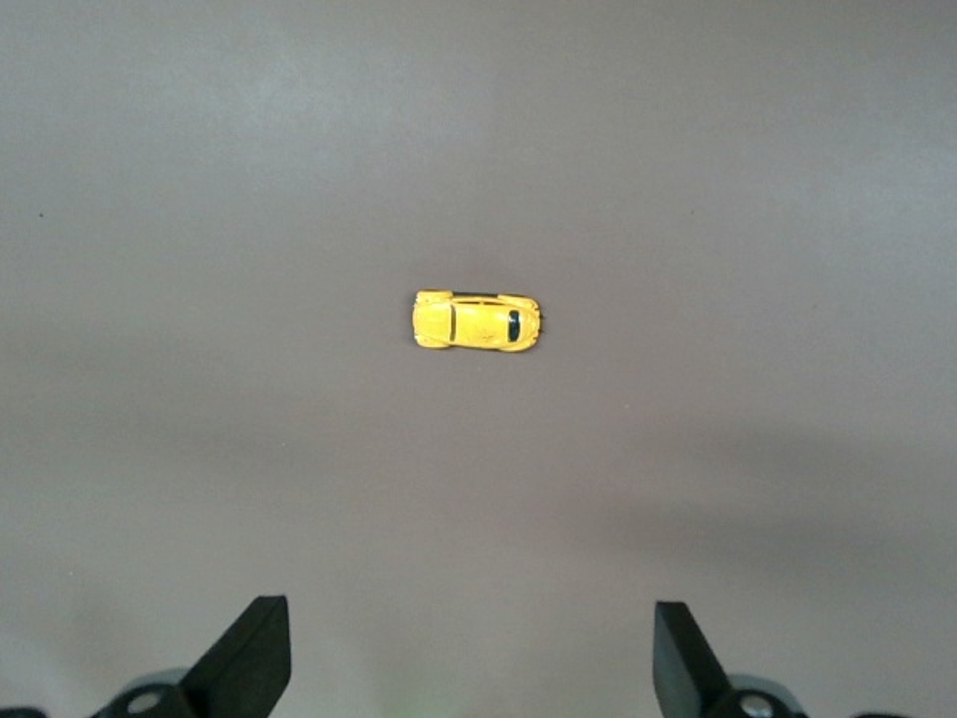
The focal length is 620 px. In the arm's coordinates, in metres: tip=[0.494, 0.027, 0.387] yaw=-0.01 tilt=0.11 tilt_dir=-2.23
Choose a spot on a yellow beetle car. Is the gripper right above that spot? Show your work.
Yellow beetle car: at (493, 322)
Spot straight below the gripper: (530, 366)
Error right in the image ~ -0.027 m
Error up in the image ~ 0.043 m
Image right, in the arm's axes = (cos(yaw), sin(yaw)) = (cos(-0.01), sin(-0.01)) = (1.000, -0.010)
Image up, in the arm's axes = (-sin(yaw), cos(yaw)) = (0.010, 1.000)
Move = error right * image right + error up * image up = -0.027 * (1.000, -0.010) + 0.043 * (0.010, 1.000) = (-0.027, 0.043) m
New position = tip + move = (0.494, 0.027) + (-0.027, 0.043) = (0.467, 0.070) m
Distance to move = sqrt((-0.027)**2 + 0.043**2) = 0.051 m
Lined up (within 0.02 m)? 0.051 >= 0.02, so no
